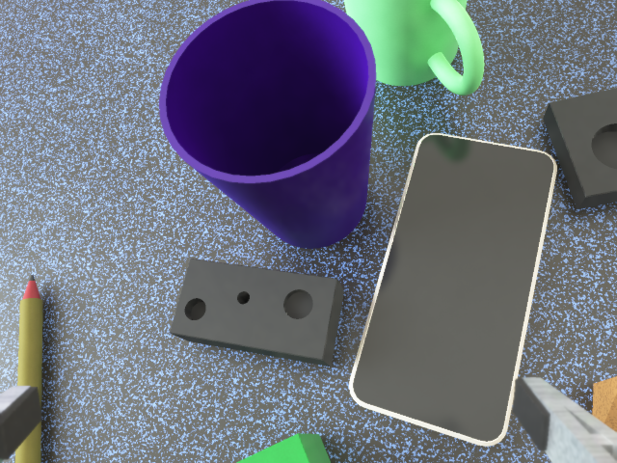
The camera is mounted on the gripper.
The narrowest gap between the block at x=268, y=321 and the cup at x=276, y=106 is 2cm.
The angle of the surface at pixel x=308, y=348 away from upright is 90°.
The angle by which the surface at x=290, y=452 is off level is 0°.
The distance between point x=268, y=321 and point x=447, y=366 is 9cm.
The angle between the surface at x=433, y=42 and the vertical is 2°.
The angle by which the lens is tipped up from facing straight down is 24°.
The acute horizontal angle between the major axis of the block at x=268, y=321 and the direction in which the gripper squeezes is 12°.
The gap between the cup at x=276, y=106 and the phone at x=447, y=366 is 2cm.
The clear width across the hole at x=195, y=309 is 1cm.
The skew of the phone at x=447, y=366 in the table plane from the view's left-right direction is 72°.
